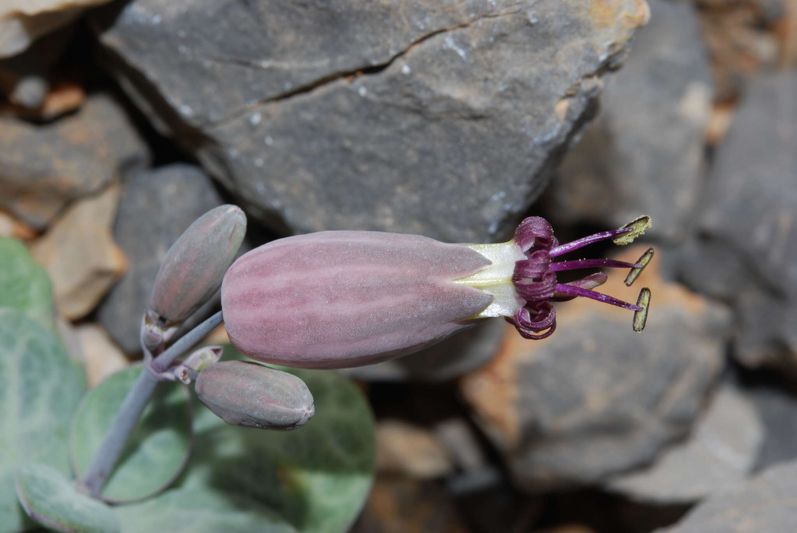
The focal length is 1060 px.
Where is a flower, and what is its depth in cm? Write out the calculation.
Position in the image: (400, 293)
Edges: (222, 309), (649, 258)
Size in pixels = √((649 - 222)² + (309 - 258)²) = 430 px
Real size ≈ 2.6 cm
Distance = focal length · real size / size in pixels = 1060 · 2.6 / 430 = 6.4 cm
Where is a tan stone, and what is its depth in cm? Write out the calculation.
Position in the image: (82, 254)
Edges: (68, 318), (111, 186)
Size in pixels = √((111 - 68)² + (318 - 186)²) = 139 px
Real size ≈ 1.2 cm
Distance = focal length · real size / size in pixels = 1060 · 1.2 / 139 = 9.2 cm
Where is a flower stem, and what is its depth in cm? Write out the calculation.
Position in the image: (136, 409)
Edges: (80, 489), (219, 311)
Size in pixels = √((219 - 80)² + (489 - 311)²) = 226 px
Real size ≈ 1.6 cm
Distance = focal length · real size / size in pixels = 1060 · 1.6 / 226 = 7.5 cm
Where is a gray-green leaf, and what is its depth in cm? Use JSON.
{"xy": [144, 443], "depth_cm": 7.9}
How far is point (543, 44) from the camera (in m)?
0.074
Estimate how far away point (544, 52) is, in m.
0.074
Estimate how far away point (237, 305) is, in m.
0.064
